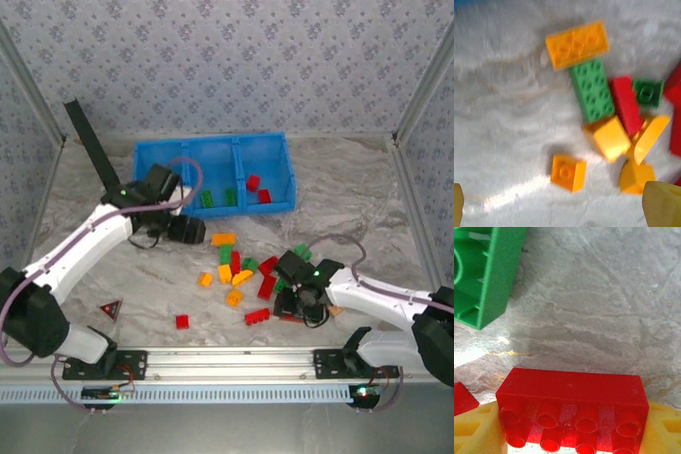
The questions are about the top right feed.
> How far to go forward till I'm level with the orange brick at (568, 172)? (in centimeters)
11.6cm
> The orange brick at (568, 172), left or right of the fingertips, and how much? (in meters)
0.018m to the right
